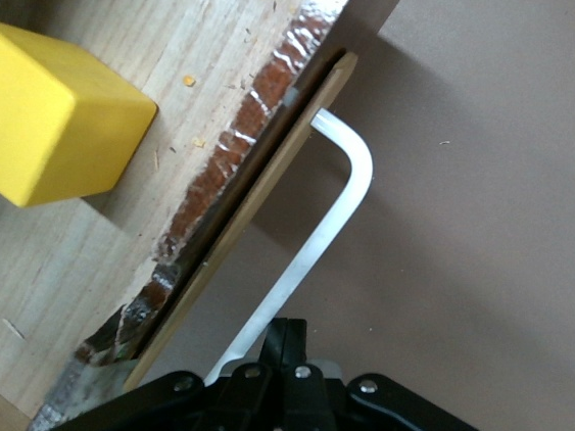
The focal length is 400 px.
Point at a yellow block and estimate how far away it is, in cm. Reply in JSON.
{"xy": [64, 124], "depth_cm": 12.5}
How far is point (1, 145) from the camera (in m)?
0.129
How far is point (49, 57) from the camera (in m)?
0.134
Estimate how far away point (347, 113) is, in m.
0.285
